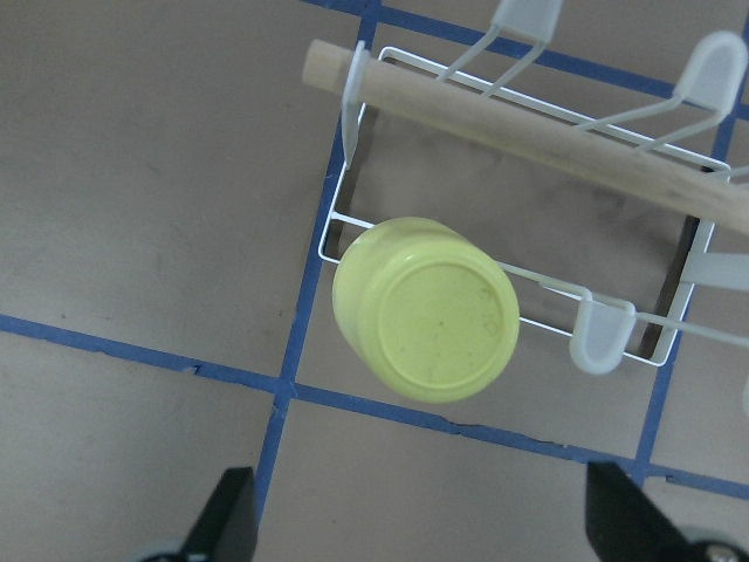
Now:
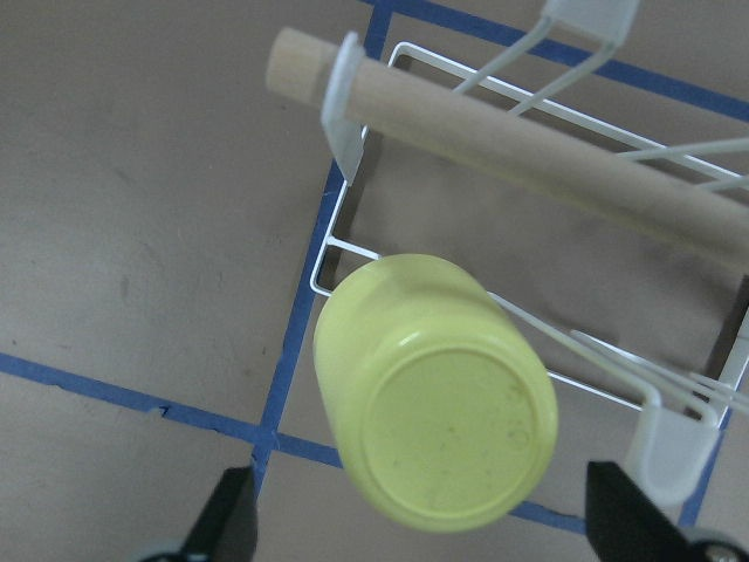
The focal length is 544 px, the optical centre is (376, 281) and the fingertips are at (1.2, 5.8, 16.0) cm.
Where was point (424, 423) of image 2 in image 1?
[421, 319]
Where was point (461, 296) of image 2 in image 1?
[444, 234]
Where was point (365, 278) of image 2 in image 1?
[370, 233]
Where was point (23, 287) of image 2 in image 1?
[70, 268]
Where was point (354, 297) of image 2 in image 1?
[363, 246]
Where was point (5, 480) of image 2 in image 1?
[58, 437]
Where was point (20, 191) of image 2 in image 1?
[65, 186]
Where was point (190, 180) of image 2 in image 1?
[211, 170]
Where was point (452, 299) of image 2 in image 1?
[438, 235]
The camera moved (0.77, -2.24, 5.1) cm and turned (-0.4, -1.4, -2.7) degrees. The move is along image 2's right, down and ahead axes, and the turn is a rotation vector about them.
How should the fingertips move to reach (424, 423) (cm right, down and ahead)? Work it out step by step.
Match in image 1: (421, 319)
Lens distortion: small
Without the rotation = (421, 319) rotated by (0.4, 1.4, 2.7) degrees = (433, 318)
Shift in y = 318 - 423 = -105 px
Pixels from centre = 318 - 281 = 37 px
Depth = (focal length * move down - pixels from centre * move ahead) / shift = (544 * (-2.24) - 37 * 5.1) / (-105) = (-1218.56 - 188.7) / (-105) = -1407.26 / (-105) = 13.4 cm
Right of the camera = (x - centre x) * depth / focal length = (424 - 376) * 13.4 / 544 = 1.2 cm
Down from the camera = (y - centre y) * depth / focal length = (423 - 281) * 13.4 / 544 = 3.5 cm
From the fingertips = (right, down, depth) - fingertips = (1.2, 3.5, 13.4) - (1.2, 5.8, 16.0) = (0.0, -2.3, -2.6) cm
Between the fingers? no
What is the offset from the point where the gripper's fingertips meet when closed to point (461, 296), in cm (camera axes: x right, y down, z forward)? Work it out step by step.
Match in image 1: (444, 234)
Lens distortion: small
Without the rotation = (444, 234) rotated by (0.4, 1.4, 2.7) degrees = (460, 234)
Shift in y = 234 - 296 = -62 px
Pixels from centre = 234 - 281 = -47 px
Depth = (focal length * move down - pixels from centre * move ahead) / shift = (544 * (-2.24) - (-47) * 5.1) / (-62) = (-1218.56 - (-239.7)) / (-62) = -978.86 / (-62) = 15.8 cm
Right of the camera = (x - centre x) * depth / focal length = (461 - 376) * 15.8 / 544 = 2.5 cm
Down from the camera = (y - centre y) * depth / focal length = (296 - 281) * 15.8 / 544 = 0.4 cm
From the fingertips = (right, down, depth) - fingertips = (2.5, 0.4, 15.8) - (1.2, 5.8, 16.0) = (1.3, -5.4, -0.2) cm
Between the fingers? no
